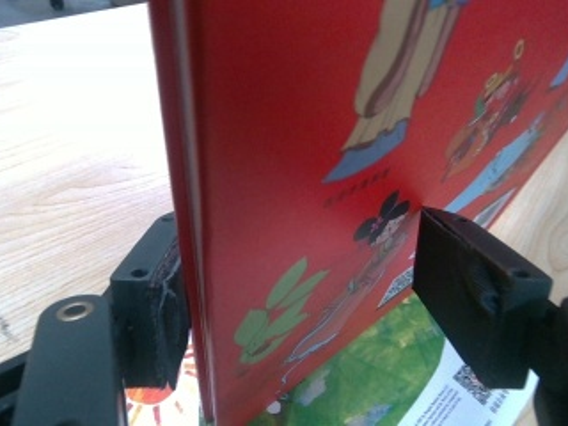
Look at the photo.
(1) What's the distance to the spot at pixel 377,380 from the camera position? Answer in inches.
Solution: 6.2 in
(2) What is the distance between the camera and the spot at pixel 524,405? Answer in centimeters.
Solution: 17.4 cm
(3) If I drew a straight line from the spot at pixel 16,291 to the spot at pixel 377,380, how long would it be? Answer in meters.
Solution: 0.166 m
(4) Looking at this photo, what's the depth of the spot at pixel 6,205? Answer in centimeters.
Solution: 20.7 cm
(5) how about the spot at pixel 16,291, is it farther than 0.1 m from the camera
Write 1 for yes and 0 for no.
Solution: 1
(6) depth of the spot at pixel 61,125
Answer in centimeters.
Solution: 26.1 cm
